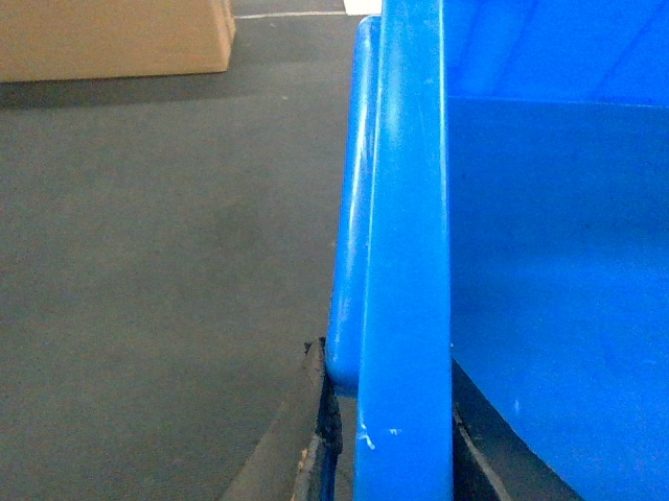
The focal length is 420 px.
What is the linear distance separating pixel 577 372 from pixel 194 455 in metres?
0.293

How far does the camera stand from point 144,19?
2.237ft

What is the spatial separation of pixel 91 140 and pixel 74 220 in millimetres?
187

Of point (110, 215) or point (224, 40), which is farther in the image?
point (224, 40)

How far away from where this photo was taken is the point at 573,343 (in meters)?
0.231

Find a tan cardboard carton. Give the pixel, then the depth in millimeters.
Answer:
(116,43), 703 millimeters

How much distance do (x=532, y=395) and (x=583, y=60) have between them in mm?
188

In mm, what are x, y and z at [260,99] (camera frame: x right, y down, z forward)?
(-143, -276, 721)

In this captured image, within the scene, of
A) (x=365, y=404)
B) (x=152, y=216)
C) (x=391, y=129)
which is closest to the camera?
(x=365, y=404)

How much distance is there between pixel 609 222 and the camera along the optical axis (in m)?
0.260

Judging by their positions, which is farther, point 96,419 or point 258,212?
point 258,212

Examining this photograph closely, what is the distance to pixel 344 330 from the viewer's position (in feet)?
0.258

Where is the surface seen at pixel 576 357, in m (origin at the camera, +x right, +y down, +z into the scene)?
(0.126, 0.053, 0.228)

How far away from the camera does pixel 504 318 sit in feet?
0.777

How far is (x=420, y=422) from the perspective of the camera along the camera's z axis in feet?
0.225

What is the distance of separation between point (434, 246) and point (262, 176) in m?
0.544

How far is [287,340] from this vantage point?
1.363 feet

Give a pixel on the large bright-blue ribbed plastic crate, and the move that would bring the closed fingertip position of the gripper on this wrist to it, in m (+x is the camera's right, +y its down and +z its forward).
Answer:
[523, 261], offset (0.099, -0.022, 0.153)

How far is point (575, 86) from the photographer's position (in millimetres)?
248
